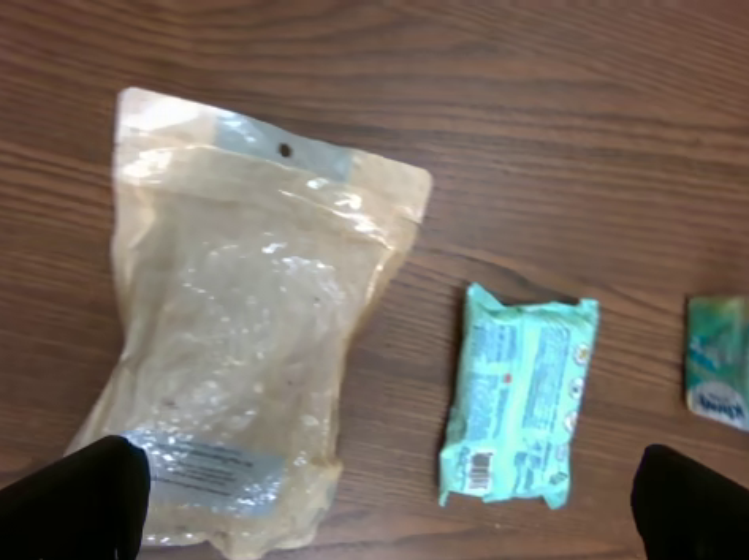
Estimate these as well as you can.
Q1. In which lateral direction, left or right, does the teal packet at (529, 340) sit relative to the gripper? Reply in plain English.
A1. The teal packet at (529, 340) is positioned to the gripper's right.

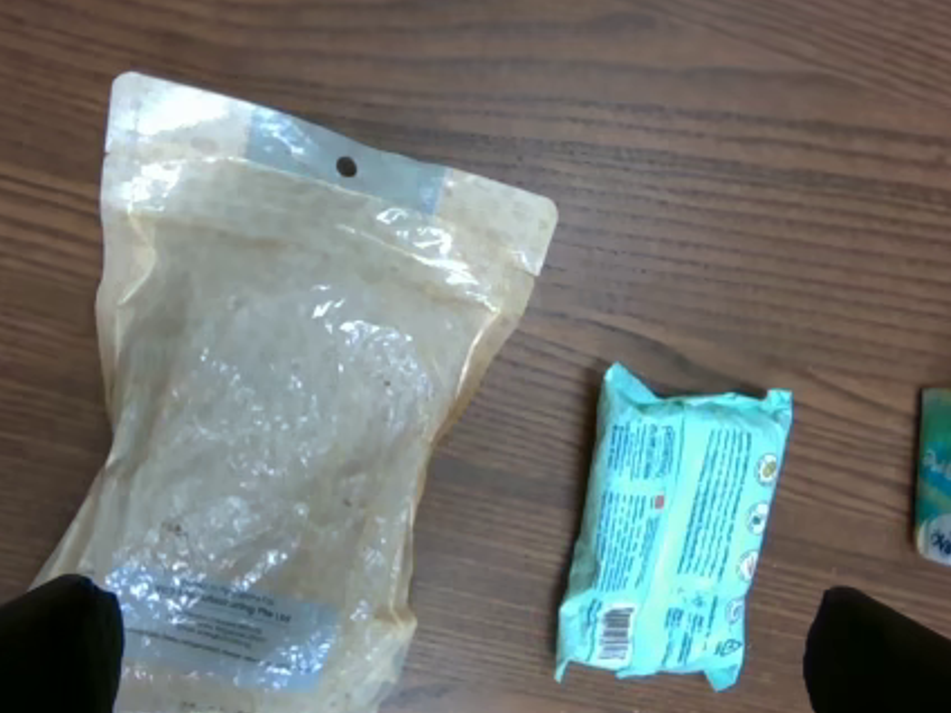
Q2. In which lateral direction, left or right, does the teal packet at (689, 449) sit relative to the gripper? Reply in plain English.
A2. The teal packet at (689, 449) is positioned to the gripper's right.

